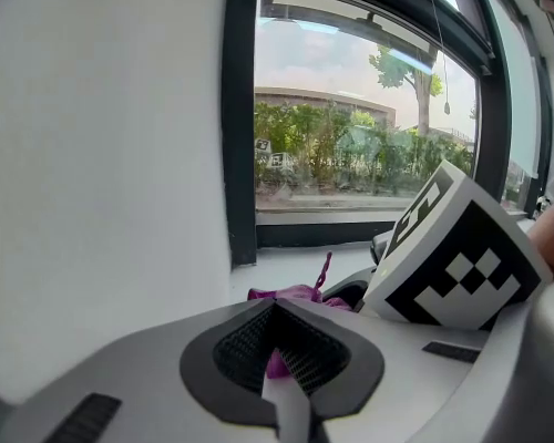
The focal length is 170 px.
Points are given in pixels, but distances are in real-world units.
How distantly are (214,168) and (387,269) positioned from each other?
183mm

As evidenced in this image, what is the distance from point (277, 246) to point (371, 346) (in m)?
0.284

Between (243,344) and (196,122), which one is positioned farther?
(196,122)

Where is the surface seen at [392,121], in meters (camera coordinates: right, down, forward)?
(0.313, -0.268, 0.358)

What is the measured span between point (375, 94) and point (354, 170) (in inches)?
8.23

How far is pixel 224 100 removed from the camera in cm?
18.3

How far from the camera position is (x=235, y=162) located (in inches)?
8.59

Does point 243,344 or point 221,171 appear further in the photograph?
point 221,171

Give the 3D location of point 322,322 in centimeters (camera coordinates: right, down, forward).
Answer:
(2.3, 5.0, 7.4)

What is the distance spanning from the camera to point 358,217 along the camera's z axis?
1.200ft

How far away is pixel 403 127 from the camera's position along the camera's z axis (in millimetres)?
365

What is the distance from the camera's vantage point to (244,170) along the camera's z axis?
22.4cm

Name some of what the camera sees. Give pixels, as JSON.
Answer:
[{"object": "cloth", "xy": [295, 292]}]

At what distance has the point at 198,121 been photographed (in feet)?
0.393

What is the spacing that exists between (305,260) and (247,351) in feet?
0.784

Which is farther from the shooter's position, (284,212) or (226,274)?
(284,212)

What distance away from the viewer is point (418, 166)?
0.413m

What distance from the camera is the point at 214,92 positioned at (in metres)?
0.154
